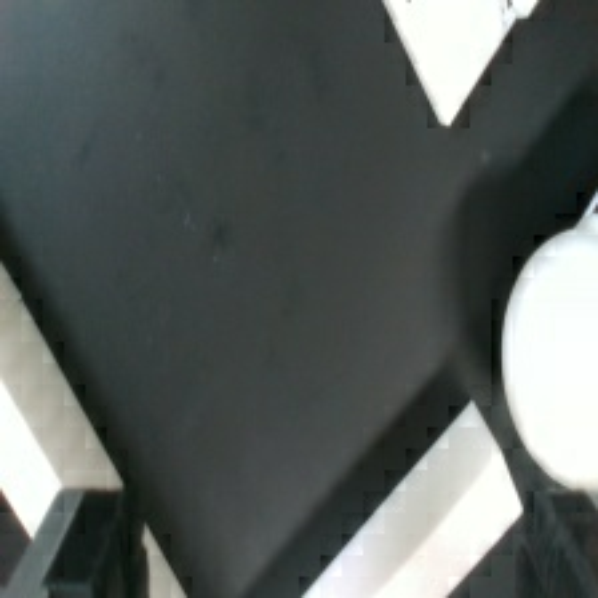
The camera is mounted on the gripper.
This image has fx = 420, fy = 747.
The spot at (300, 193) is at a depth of 19 cm.
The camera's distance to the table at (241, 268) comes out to 19 cm.
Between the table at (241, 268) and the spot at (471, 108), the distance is 11 cm.
